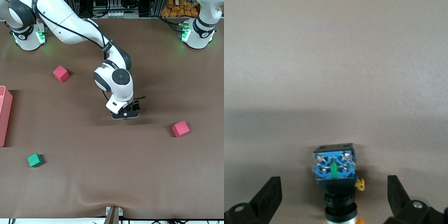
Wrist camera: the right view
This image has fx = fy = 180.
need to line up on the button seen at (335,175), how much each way You'd go 2 millimeters to the right and 9 millimeters up.
